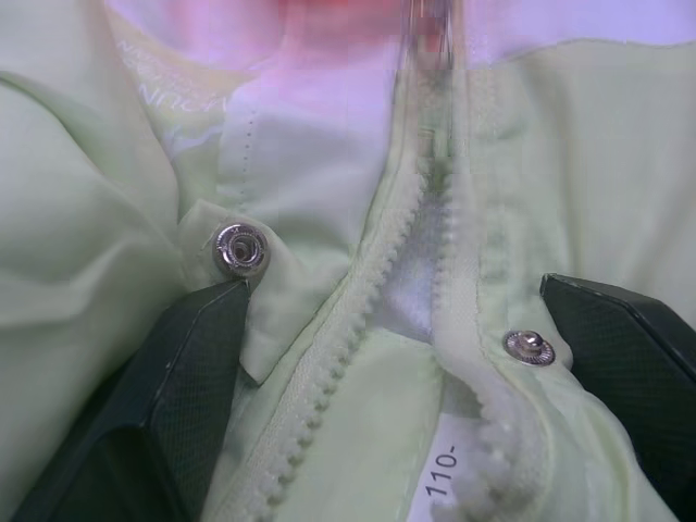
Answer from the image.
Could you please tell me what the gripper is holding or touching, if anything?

It seems to be touching the pale green fabric.

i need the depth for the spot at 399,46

0.118 m or so.

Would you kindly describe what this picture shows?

A close-up of a pale green garment with a partly open zipper and two metal snap parts, with a dark gripper jaw on either side.

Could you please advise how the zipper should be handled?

Gently, keeping fabric clear of the teeth.

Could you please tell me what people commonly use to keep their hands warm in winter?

Gloves or mittens.

